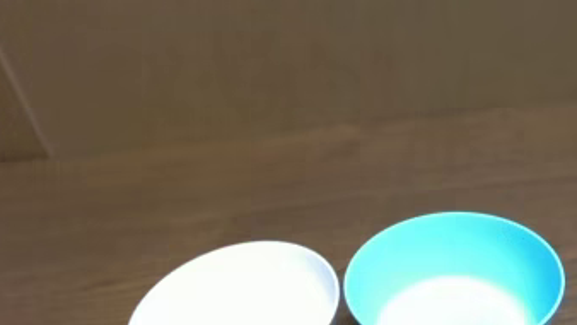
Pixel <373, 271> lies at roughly 34 cm from the camera.
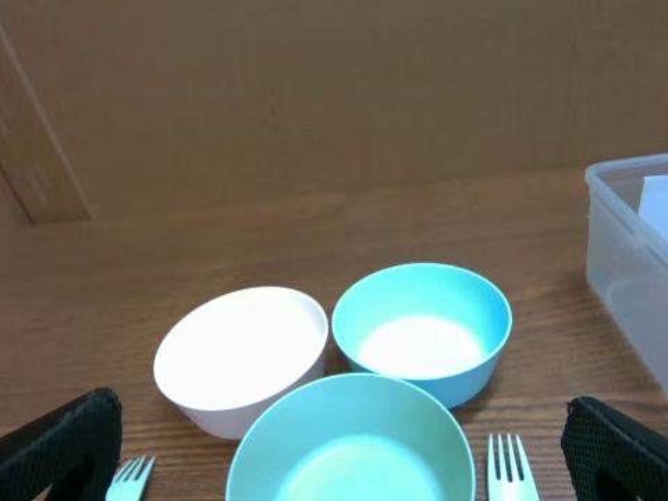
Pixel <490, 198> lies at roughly 53 cm from the camera.
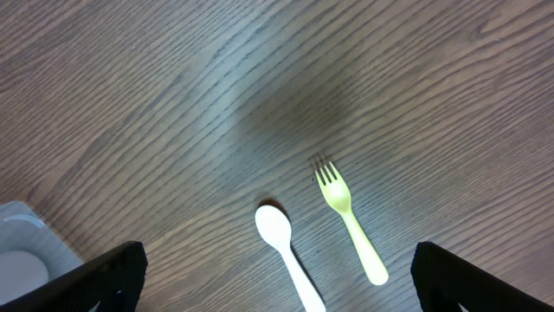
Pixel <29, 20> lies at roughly 24 cm from the camera.
